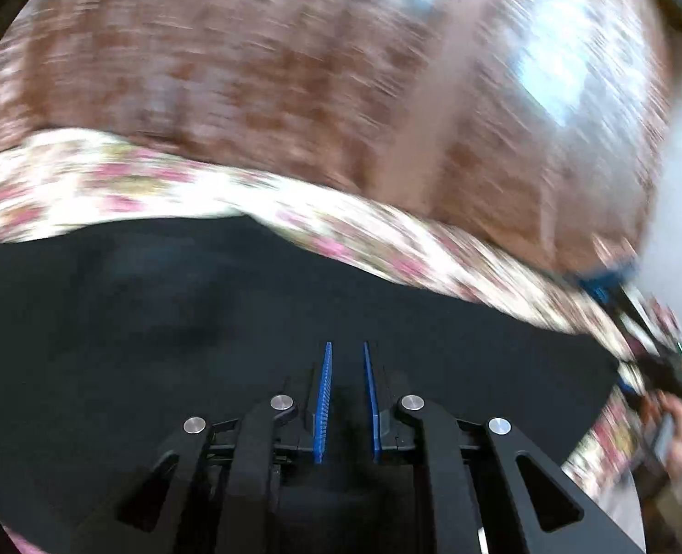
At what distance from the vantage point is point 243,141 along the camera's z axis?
449 millimetres

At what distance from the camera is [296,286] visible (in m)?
0.184

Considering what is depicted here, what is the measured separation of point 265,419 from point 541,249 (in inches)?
30.70

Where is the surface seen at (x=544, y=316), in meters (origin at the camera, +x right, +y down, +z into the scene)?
(0.394, 0.076, 0.445)

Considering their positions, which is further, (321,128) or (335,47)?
(321,128)

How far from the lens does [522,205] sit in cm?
56.8

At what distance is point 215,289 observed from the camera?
6.08 inches

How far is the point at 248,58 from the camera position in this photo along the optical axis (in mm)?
335

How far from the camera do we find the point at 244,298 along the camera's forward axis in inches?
6.29

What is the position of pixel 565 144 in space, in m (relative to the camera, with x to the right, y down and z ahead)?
(0.529, -0.317, 0.458)

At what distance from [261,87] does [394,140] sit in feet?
0.855

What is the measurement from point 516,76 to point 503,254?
0.451 metres

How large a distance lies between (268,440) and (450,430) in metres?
0.047

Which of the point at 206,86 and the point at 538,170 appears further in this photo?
the point at 538,170

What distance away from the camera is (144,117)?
0.345m

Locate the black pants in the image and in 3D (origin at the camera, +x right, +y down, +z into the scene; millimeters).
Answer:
(210, 321), at (-69, 23, 138)

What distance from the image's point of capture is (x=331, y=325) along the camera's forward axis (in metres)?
0.167

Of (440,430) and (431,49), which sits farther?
(431,49)

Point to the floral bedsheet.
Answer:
[119,187]
